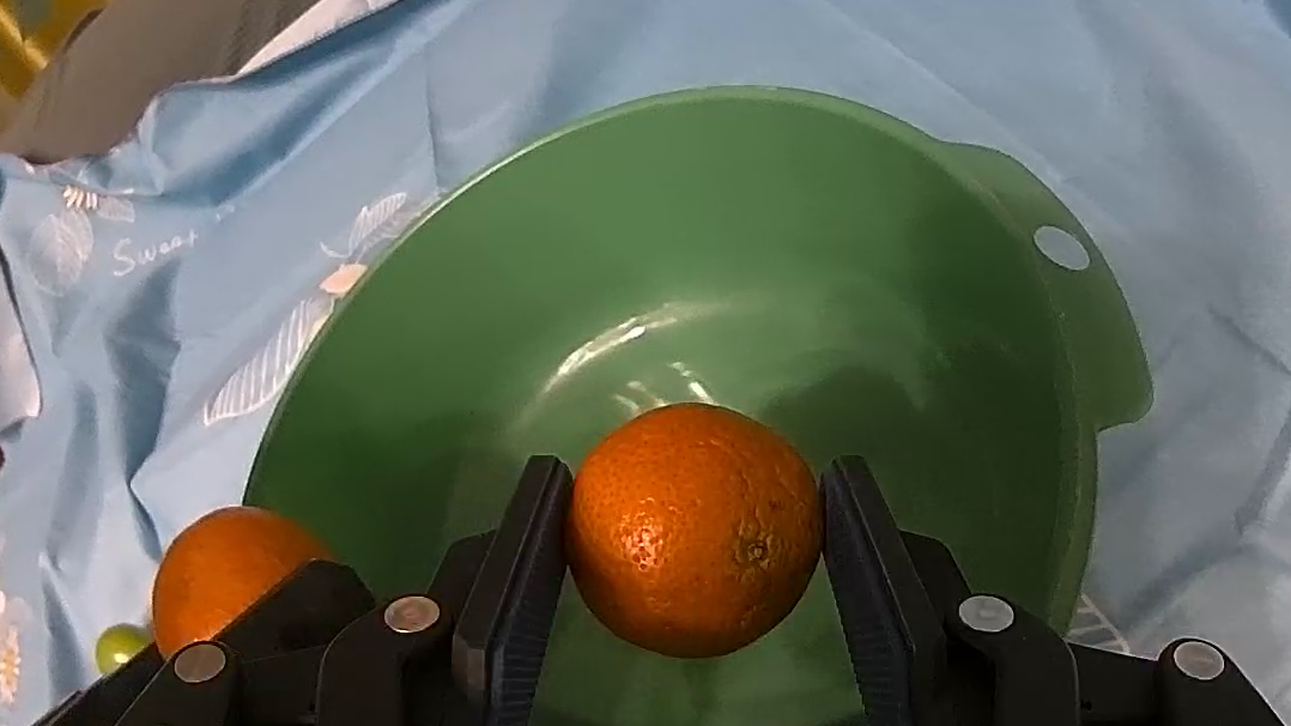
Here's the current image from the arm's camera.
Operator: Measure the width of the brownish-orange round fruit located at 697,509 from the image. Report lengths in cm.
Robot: 3.7cm
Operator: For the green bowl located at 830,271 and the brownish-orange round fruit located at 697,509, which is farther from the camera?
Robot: The green bowl
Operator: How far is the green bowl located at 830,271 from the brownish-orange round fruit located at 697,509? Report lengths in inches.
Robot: 4.7in
